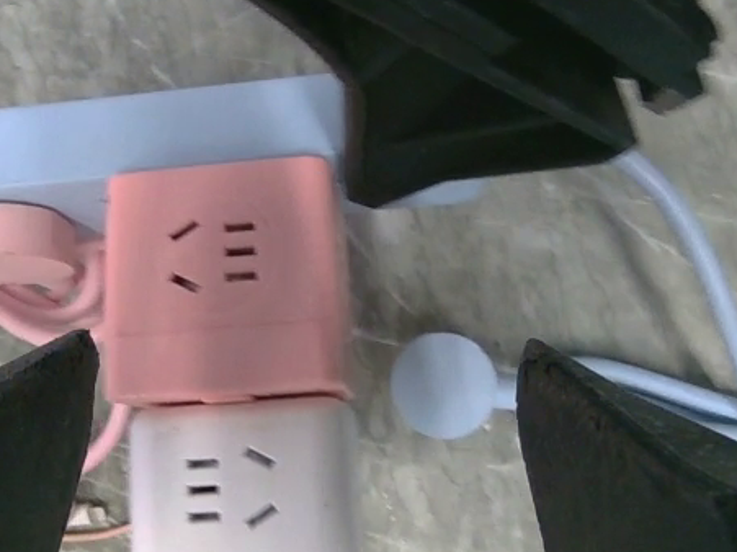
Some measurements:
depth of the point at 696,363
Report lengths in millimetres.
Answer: Close to 266 millimetres.
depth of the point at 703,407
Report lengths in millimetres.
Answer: Close to 259 millimetres.
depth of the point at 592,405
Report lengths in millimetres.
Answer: Close to 107 millimetres.
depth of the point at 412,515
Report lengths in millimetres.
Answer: Close to 280 millimetres.
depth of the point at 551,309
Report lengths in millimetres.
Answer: Close to 272 millimetres.
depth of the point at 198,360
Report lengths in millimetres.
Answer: Close to 168 millimetres.
